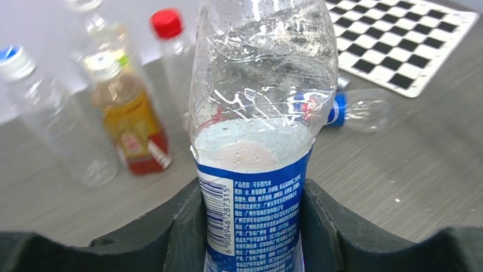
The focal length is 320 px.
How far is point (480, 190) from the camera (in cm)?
41.7
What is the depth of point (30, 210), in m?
0.44
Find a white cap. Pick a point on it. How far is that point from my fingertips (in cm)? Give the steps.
Where the fingertips would meet: at (251, 183), depth ≈ 14.9 cm
White cap: at (10, 61), depth ≈ 31.0 cm
Forward = object depth - fingertip depth = 31.0 - 14.9 = 16.1 cm
Right of the fingertips ≈ -24.4 cm
Down from the fingertips ≈ -10.1 cm
Straight-line distance = √(forward² + right² + down²) = √(16.1² + (-24.4)² + (-10.1)²) = 30.9 cm
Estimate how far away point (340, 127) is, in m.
0.50
